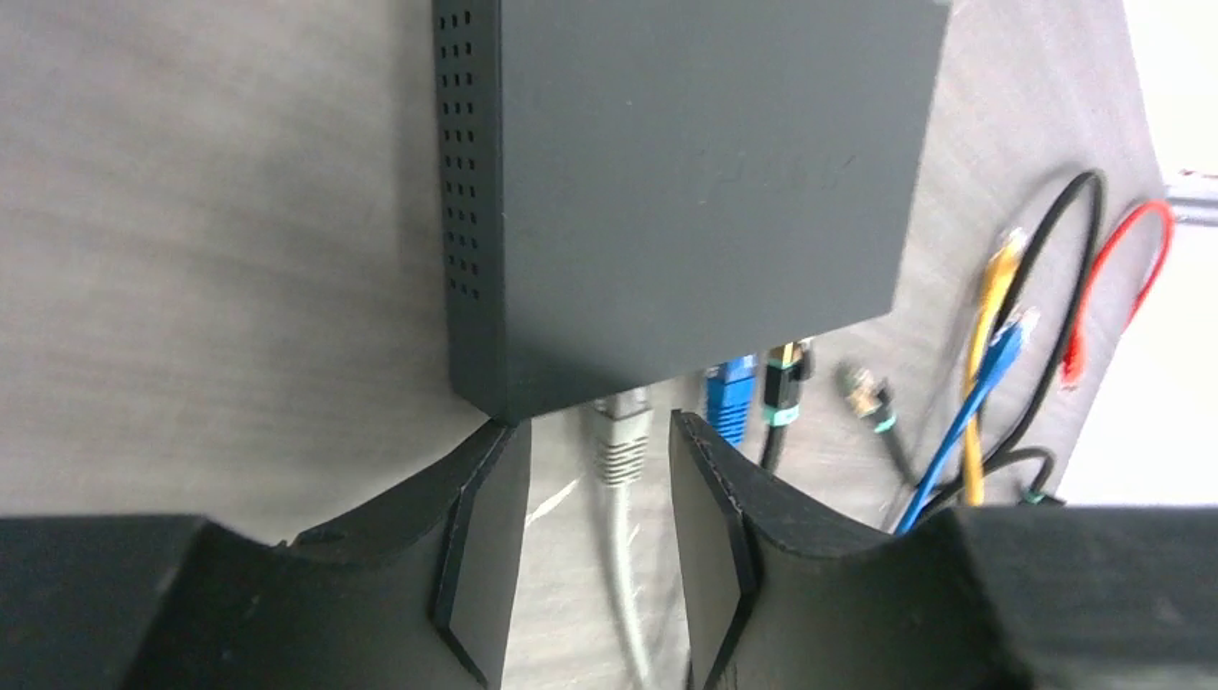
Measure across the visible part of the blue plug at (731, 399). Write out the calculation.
True size ≈ 1.5 cm
Opposite edges: (706, 398), (752, 401)
Apparent size = √((752 - 706)² + (401 - 398)²) = 46 px
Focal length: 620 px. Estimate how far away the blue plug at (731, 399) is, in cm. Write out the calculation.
Depth = focal length × true size / apparent size = 620 × 1.5 / 46 = 20.2 cm
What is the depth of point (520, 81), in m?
0.107
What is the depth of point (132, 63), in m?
0.093
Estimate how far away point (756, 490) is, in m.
0.093
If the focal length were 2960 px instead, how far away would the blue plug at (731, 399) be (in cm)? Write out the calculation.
Depth = focal length × true size / apparent size = 2960 × 1.5 / 46 = 96.5 cm
